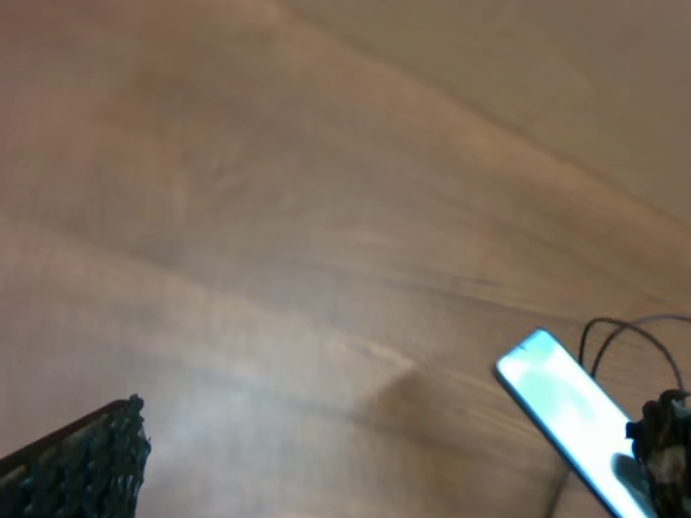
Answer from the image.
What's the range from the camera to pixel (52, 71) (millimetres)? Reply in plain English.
463 millimeters, roughly.
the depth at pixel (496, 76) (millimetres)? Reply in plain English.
It's about 615 millimeters away.
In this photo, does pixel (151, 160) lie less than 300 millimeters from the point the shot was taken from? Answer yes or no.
No.
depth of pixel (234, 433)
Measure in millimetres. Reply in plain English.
Somewhere near 412 millimeters.
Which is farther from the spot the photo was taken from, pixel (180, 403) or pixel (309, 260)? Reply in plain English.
Pixel (309, 260) lies farther out.
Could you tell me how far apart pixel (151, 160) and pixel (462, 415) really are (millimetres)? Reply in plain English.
I'd say 403 millimeters.
